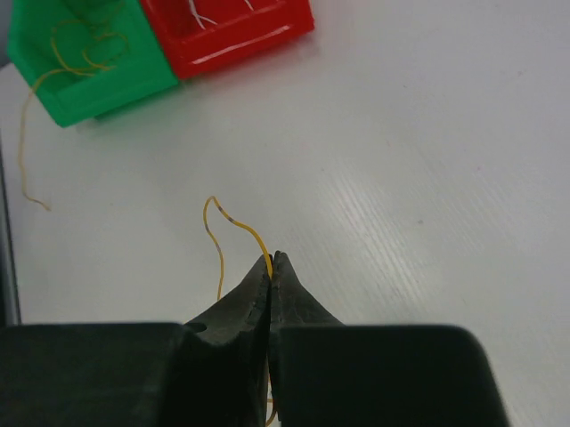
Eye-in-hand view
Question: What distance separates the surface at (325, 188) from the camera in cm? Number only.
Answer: 25.1

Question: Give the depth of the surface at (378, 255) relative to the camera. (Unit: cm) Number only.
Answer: 22.6

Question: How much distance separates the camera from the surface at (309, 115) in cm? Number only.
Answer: 27.4

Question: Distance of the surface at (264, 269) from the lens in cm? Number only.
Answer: 12.0

